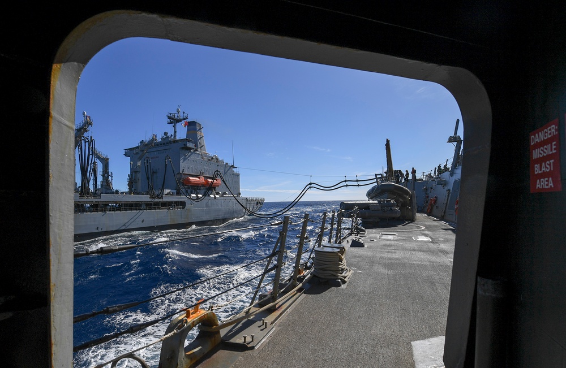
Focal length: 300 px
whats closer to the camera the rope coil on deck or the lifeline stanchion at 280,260 The lifeline stanchion
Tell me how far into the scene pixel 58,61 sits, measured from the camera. 7.9 feet
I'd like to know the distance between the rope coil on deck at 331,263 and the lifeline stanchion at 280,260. 3.5 feet
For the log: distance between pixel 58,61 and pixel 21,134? 2.1 feet
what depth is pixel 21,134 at 7.8 feet
